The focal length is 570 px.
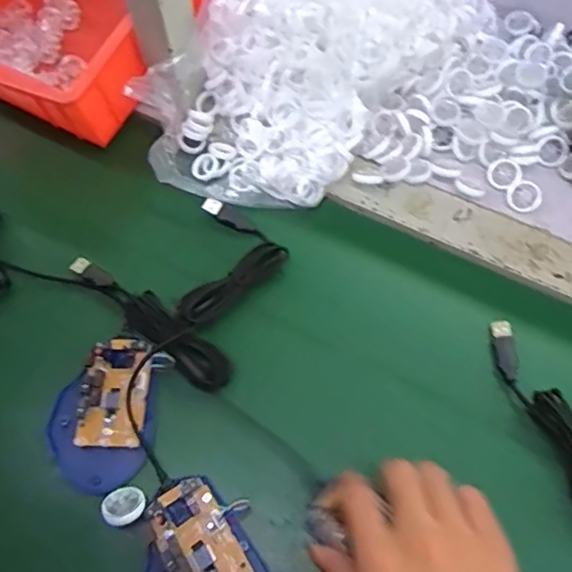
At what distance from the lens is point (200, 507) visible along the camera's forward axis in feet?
1.233

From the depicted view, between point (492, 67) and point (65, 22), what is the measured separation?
16.57 inches

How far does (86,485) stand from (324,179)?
0.304 meters

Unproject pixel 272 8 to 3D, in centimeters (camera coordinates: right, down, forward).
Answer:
(-1.2, -25.5, 52.1)

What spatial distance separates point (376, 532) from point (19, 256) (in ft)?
1.179

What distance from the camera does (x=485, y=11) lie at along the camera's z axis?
531mm

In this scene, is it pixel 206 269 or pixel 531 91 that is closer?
pixel 206 269

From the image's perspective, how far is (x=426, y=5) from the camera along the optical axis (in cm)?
48.9

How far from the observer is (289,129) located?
499 millimetres

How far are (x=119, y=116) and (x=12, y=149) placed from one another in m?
0.120

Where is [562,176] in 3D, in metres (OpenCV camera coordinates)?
(0.245, -0.097, 0.504)

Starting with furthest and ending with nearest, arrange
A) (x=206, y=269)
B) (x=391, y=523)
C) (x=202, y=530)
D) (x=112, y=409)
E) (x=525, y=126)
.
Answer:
(x=525, y=126)
(x=206, y=269)
(x=112, y=409)
(x=202, y=530)
(x=391, y=523)

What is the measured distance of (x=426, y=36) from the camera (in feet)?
1.632

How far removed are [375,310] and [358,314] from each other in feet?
0.048

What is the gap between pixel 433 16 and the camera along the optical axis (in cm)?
49.4

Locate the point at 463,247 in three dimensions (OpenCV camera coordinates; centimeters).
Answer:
(14.9, -3.2, 47.7)

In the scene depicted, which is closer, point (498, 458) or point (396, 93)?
point (498, 458)

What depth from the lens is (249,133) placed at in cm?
50.5

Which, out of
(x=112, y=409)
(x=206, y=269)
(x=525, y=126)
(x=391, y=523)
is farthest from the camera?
(x=525, y=126)

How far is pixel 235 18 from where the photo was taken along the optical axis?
50.9 cm

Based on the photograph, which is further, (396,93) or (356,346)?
(396,93)

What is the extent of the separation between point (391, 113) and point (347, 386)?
0.254m

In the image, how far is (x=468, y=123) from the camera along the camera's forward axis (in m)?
0.508
